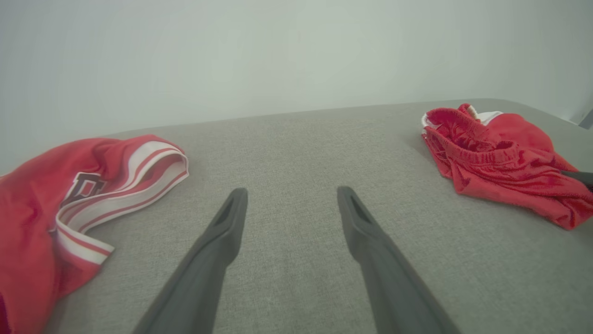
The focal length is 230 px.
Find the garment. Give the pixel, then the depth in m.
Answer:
(500, 153), 0.232 m

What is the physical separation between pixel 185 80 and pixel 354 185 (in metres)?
0.461

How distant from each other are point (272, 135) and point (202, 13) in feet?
1.031

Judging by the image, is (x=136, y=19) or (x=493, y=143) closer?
(x=493, y=143)

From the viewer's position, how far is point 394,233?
213 millimetres

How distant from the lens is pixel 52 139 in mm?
513

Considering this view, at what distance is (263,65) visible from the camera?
521 millimetres

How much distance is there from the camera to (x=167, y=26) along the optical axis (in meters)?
0.434

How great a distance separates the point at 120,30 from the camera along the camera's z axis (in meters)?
0.419

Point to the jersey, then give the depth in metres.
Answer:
(69, 195), 0.178 metres

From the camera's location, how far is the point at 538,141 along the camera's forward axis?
25.4cm

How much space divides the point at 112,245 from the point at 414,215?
0.284 m

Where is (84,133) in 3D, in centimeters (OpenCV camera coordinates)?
(-50.9, -11.2, 52.2)

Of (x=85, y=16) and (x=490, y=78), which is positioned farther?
(x=490, y=78)

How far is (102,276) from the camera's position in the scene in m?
0.175

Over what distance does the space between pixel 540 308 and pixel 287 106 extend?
562 millimetres

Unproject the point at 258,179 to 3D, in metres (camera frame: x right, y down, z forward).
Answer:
(-0.044, 0.000, 0.264)

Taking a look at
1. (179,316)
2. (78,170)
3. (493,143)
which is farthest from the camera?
(493,143)

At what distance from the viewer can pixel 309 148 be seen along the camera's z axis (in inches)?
12.49
